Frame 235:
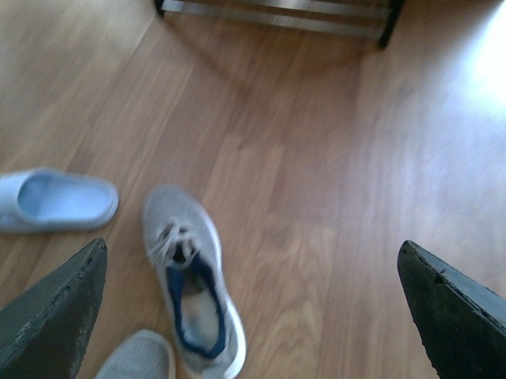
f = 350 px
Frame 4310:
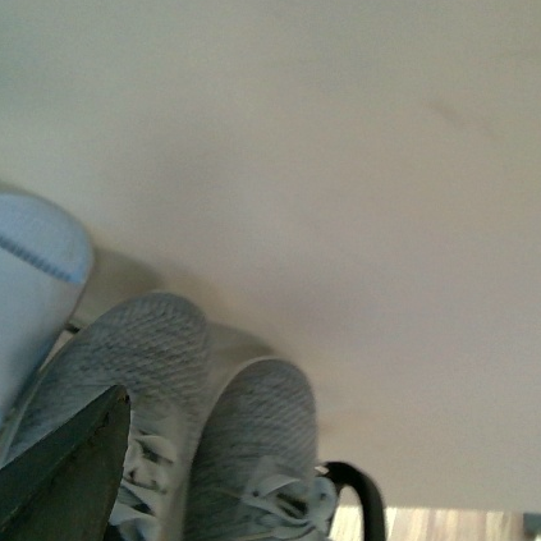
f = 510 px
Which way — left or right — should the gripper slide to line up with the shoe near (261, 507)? left
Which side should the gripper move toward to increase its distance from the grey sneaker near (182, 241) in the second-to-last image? right
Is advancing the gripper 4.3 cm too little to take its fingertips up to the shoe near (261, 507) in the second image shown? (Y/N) Y
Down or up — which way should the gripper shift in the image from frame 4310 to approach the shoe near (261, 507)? down
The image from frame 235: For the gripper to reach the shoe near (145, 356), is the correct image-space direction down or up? down
